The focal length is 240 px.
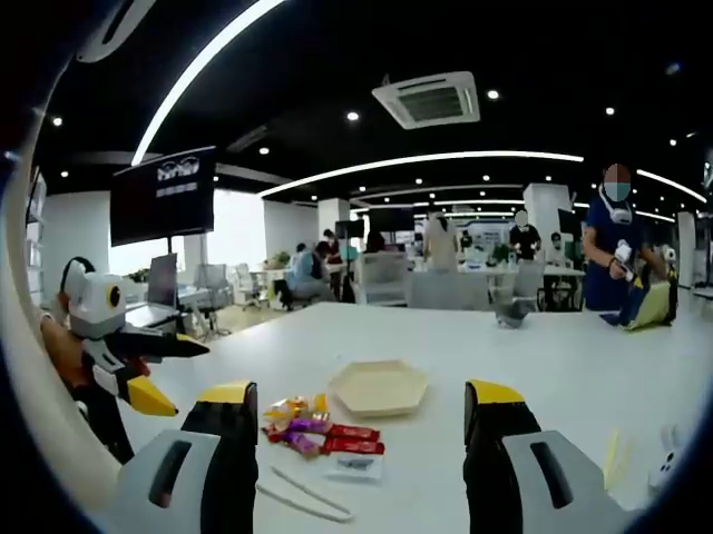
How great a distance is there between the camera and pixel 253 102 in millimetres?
2103

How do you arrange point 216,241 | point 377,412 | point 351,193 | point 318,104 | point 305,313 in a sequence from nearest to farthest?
point 377,412 → point 305,313 → point 318,104 → point 216,241 → point 351,193

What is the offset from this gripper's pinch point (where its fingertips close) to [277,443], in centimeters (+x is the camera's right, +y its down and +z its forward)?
(-15.1, 23.0, 17.1)

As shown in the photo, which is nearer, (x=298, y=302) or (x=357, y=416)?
(x=357, y=416)

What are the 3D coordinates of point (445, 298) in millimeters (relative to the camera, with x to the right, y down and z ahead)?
(460, 139, 1232)

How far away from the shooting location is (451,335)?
0.755m

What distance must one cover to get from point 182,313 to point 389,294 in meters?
1.808

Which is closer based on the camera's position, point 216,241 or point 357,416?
point 357,416

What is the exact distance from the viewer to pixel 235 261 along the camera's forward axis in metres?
4.659

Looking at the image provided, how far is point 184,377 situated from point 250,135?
3.654m

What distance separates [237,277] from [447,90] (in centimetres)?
448.4

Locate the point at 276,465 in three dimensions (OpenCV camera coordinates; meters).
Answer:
(-0.128, 0.291, 0.248)

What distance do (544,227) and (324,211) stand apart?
5.420 meters

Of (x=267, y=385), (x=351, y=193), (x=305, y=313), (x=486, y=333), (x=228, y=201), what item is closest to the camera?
(x=267, y=385)

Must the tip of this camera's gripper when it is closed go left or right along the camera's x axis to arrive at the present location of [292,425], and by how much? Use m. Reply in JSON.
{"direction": "left", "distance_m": 0.133}

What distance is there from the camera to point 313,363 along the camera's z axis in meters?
0.614

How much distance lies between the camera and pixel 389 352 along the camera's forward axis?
671 millimetres

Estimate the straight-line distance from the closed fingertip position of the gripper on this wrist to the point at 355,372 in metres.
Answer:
0.447

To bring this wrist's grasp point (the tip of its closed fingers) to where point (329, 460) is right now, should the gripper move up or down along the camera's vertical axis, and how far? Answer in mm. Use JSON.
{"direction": "down", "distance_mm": 228}

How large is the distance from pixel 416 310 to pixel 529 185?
573.5 cm

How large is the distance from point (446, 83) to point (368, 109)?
52.44 inches

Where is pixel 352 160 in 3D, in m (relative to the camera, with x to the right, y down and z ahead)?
(-0.178, -2.262, 4.321)

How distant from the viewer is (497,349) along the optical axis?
59.1 cm

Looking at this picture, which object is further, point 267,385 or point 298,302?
point 298,302

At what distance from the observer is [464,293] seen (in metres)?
1.213

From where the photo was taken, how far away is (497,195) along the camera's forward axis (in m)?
5.233

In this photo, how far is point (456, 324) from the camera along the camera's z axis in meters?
0.869
